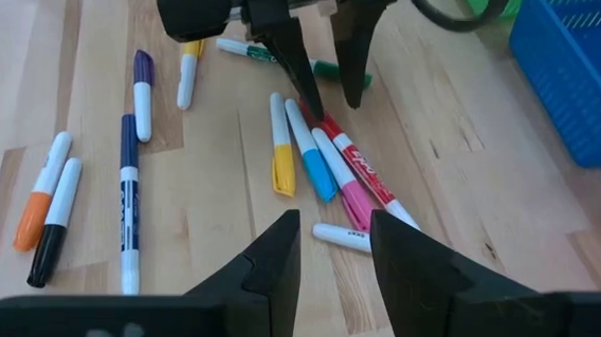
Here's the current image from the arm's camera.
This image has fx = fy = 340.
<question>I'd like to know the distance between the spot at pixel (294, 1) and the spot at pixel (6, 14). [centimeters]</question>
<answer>30.0 centimeters.</answer>
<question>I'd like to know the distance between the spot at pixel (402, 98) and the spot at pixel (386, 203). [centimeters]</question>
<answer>9.5 centimeters.</answer>
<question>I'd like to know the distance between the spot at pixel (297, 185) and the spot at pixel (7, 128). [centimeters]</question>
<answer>23.2 centimeters.</answer>
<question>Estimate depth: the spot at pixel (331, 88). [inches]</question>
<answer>11.0 inches.</answer>
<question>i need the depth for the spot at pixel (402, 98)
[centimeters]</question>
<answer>27.3 centimeters.</answer>
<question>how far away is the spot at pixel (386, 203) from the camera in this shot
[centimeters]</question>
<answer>22.6 centimeters.</answer>
